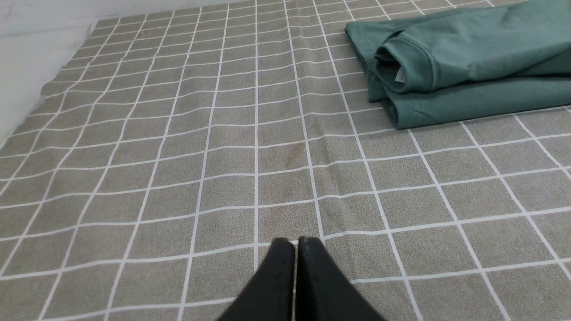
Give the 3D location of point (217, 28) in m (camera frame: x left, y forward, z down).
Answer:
(0.105, 0.602, -0.205)

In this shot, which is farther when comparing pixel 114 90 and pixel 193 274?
pixel 114 90

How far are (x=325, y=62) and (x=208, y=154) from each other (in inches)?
8.27

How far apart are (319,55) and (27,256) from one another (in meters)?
0.377

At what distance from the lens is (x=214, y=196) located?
0.325 meters

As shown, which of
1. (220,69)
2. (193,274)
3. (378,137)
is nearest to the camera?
(193,274)

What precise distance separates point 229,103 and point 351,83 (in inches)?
5.45

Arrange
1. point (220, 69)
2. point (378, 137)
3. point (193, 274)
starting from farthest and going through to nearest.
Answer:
point (220, 69)
point (378, 137)
point (193, 274)

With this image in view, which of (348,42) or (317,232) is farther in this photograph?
(348,42)

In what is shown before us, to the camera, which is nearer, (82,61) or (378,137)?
(378,137)

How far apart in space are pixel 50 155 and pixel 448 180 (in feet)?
1.178

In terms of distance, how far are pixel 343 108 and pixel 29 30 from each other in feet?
1.860

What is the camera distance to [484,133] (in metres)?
0.365

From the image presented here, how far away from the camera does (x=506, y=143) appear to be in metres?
0.352

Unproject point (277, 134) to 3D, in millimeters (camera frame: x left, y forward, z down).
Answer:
(10, 385, -30)

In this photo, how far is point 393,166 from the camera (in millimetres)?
339

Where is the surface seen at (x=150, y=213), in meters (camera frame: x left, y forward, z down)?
(0.108, 0.317, 0.037)

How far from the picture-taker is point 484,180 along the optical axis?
320 millimetres

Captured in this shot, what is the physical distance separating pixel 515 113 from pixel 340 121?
165mm

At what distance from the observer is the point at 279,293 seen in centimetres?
8.3

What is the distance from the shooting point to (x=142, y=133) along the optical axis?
0.401m

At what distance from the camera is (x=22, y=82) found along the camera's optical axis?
0.525 metres

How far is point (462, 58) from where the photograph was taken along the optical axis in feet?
1.272
